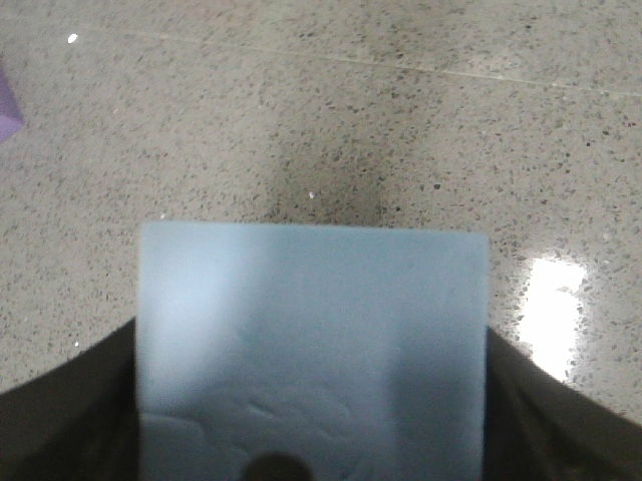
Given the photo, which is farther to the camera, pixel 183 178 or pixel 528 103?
pixel 183 178

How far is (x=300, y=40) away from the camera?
0.290 meters

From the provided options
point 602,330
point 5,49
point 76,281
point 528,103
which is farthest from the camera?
point 5,49

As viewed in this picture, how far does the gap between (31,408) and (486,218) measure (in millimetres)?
219

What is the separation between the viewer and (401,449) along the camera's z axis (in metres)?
0.082

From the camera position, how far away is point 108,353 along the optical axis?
0.273 feet

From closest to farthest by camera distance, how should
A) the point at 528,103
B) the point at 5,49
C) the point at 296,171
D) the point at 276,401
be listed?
the point at 276,401
the point at 528,103
the point at 296,171
the point at 5,49

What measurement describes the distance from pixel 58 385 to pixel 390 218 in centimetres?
20.2

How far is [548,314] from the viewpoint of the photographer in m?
0.234

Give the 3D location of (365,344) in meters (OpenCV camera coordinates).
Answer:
(0.007, 0.021, 0.083)

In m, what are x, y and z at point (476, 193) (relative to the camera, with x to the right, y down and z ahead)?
(0.079, -0.012, 0.251)

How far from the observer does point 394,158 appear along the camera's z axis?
0.264 m

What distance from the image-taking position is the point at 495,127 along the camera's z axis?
10.00 inches

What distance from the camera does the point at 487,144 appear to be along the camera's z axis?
254 mm

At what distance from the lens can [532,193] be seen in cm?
24.4

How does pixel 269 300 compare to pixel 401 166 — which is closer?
pixel 269 300

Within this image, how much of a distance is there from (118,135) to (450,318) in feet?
0.920

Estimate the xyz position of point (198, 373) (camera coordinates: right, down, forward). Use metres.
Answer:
(-0.021, 0.026, 0.083)

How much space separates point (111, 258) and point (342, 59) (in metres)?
0.180

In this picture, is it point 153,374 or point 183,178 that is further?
point 183,178

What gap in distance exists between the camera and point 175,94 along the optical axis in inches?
12.04

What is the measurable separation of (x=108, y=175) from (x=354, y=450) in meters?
0.273
